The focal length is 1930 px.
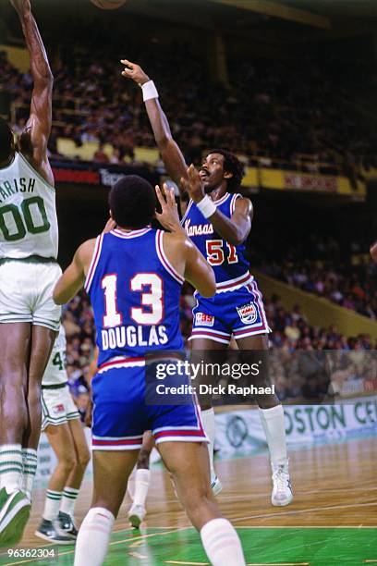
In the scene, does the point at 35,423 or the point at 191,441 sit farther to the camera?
the point at 35,423

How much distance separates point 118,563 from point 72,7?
33358 millimetres

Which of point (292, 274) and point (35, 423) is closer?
point (35, 423)

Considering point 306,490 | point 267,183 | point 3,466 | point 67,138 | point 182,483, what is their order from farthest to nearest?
point 267,183 > point 67,138 > point 306,490 > point 3,466 > point 182,483

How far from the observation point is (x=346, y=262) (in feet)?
167

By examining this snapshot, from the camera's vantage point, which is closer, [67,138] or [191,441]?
[191,441]

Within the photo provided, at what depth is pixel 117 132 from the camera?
38.6 meters

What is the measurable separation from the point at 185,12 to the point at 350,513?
33568 mm

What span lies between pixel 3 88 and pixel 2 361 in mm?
23384

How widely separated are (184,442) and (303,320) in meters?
34.3

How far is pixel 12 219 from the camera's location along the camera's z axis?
12.6 m

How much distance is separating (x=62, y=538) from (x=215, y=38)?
36.3 metres

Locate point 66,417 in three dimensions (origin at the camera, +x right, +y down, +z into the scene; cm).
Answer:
(-92, 101, 1459)

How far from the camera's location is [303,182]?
45.0 m

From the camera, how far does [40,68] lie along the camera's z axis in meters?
12.4

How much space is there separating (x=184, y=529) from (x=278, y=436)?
1131mm

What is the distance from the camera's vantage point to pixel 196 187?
512 inches

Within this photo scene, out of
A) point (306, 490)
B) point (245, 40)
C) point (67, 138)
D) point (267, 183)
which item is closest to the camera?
point (306, 490)

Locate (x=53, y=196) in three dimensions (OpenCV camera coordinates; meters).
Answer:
(-0.90, -0.57, 12.86)

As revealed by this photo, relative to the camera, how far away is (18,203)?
493 inches

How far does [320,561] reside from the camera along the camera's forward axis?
39.0 ft

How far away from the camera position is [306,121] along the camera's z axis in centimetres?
4997

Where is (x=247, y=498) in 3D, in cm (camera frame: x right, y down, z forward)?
(57, 208, 1870)
